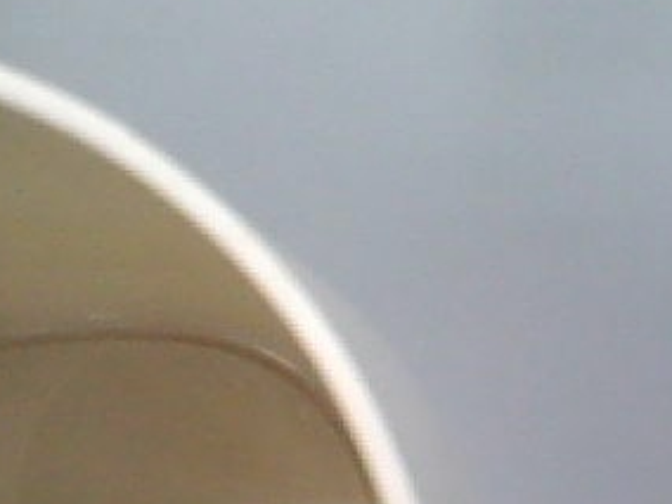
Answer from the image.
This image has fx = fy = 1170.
Tell me the distance from the viewpoint to the surface at 509,216. Answer in a sentence.
The surface at 509,216 sits about 1.53 metres away.
I'd like the distance from the camera to the surface at 126,88. Answer in a sentence.
I'd say 1.87 metres.
closer one? the surface at 479,313 / the surface at 1,443
Tell me briefly.
Looks like the surface at 1,443.
Q: distance between the surface at 625,318 and the surface at 1,443? Tell me briefly.
~1.26 metres
How far is the surface at 668,216 from where the picture was taken? Tell me briefly.
Close to 1.47 metres.
what is distance of the surface at 625,318 to the camera
Tell me briefly.
Maybe 1.37 metres.
Straight-line distance, the surface at 126,88 to the surface at 668,216? Tell me briefly.
Somewhere around 0.87 metres.
